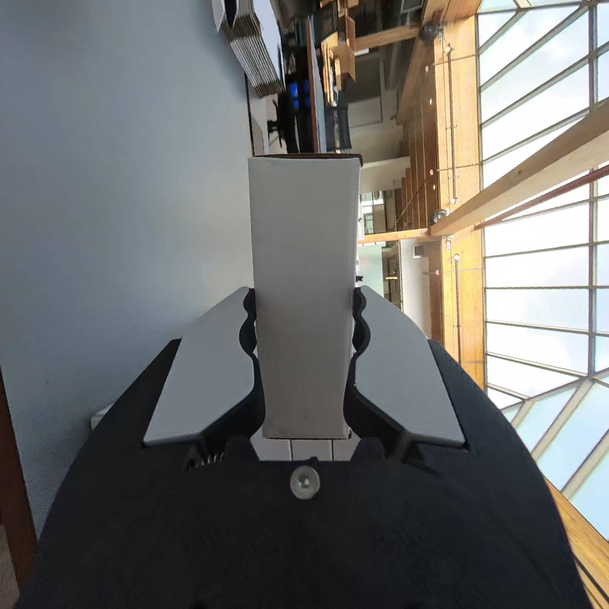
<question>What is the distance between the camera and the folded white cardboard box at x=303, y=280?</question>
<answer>129mm.</answer>
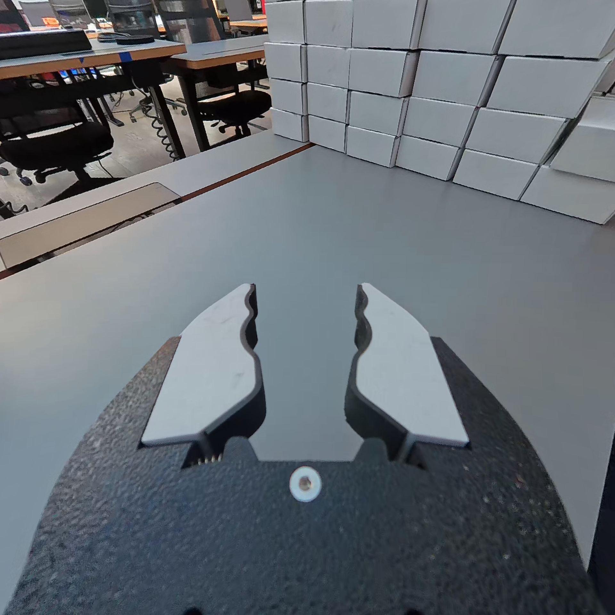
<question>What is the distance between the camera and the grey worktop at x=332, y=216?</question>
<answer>400mm.</answer>
